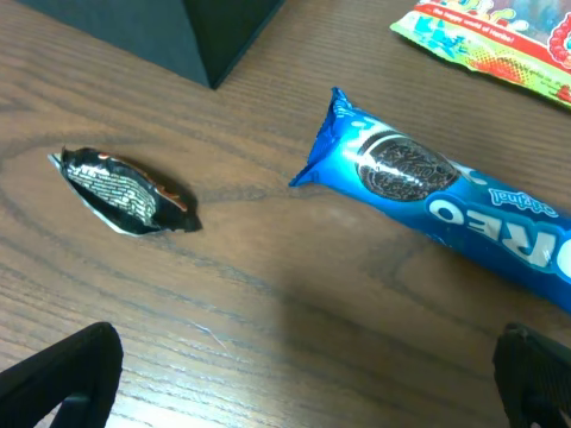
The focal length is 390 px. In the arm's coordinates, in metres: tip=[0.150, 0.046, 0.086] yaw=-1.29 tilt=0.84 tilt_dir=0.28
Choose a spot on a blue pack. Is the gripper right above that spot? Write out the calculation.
Blue pack: pixel (499, 220)
Spot straight below the gripper: (305, 367)
Error right in the picture: about 0.084 m
Error up in the picture: about 0.058 m
Picture right, in the arm's axes = (cos(yaw), sin(yaw)) = (cos(-1.29), sin(-1.29)) = (0.277, -0.961)
Picture up, in the arm's axes = (-sin(yaw), cos(yaw)) = (0.961, 0.277)
Move = error right * picture right + error up * picture up = 0.084 * (0.277, -0.961) + 0.058 * (0.961, 0.277) = (0.079, -0.065) m
Goal = tip + move = (0.150, 0.046) + (0.079, -0.065) = (0.229, -0.019) m
Length of the move = sqrt(0.079^2 + (-0.065)^2) = 0.102 m
Lined up (within 0.02 m)? 0.102 >= 0.02, so no
